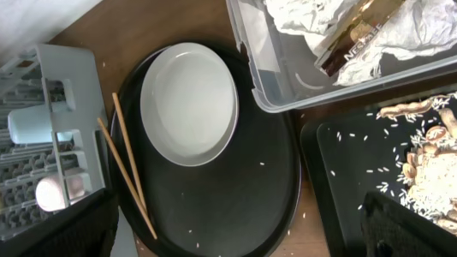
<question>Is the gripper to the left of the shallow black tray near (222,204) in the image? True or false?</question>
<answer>False.</answer>
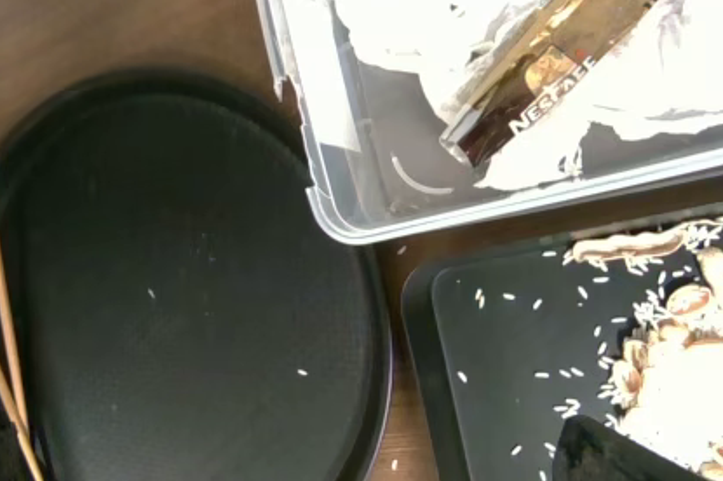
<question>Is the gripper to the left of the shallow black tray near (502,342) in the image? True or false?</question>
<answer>True.</answer>
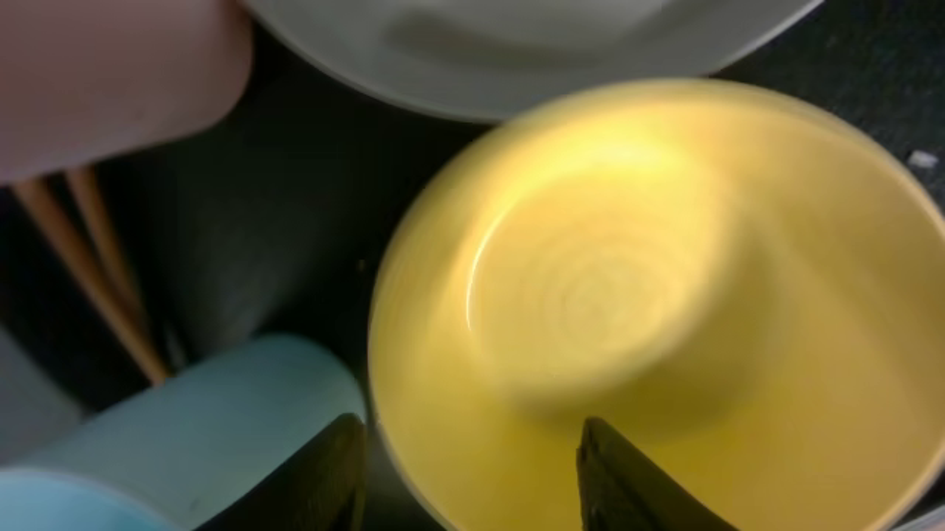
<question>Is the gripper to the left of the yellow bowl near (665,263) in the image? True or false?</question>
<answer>True.</answer>
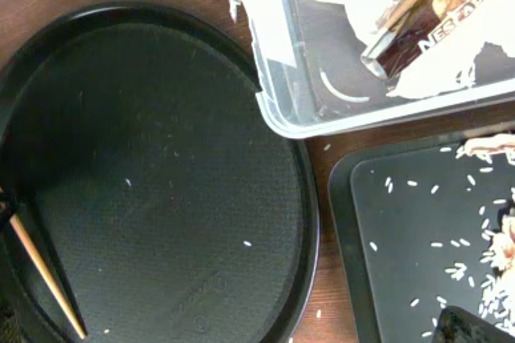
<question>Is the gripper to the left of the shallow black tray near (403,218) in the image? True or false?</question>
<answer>True.</answer>
